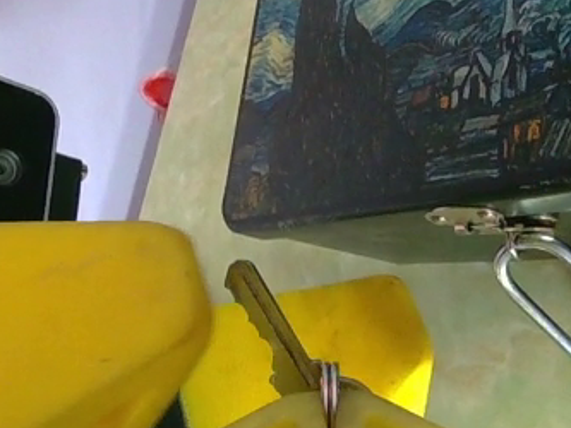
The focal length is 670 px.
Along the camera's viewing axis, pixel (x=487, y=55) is one hundred sixty-two millimetres out.
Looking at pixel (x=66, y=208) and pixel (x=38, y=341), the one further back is pixel (x=66, y=208).
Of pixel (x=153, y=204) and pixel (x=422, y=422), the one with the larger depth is pixel (x=153, y=204).
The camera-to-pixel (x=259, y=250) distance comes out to four hundred nine millimetres.
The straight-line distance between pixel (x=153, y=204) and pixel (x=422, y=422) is five hundred fifteen millimetres.
